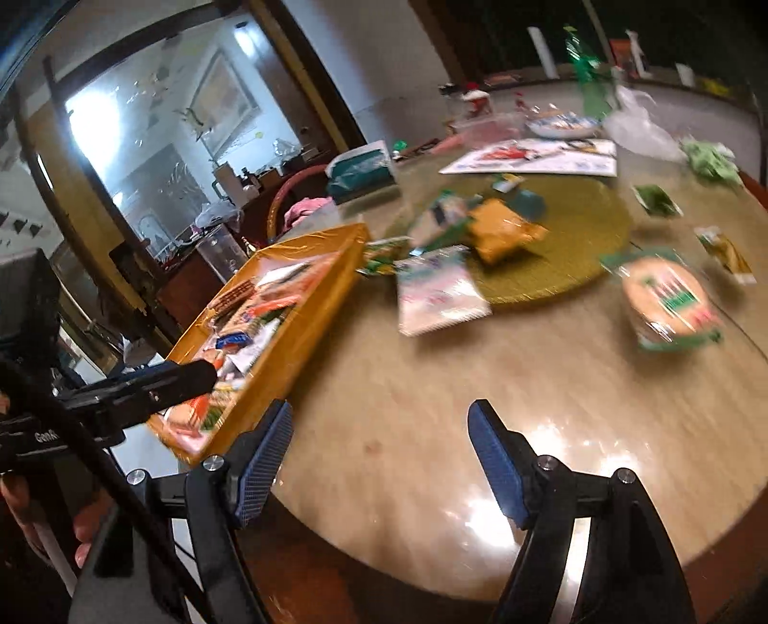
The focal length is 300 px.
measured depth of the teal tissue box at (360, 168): 0.53m
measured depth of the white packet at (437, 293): 0.23m
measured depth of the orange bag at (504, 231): 0.24m
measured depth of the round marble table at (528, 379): 0.19m
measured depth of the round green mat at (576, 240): 0.24m
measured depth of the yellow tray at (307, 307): 0.26m
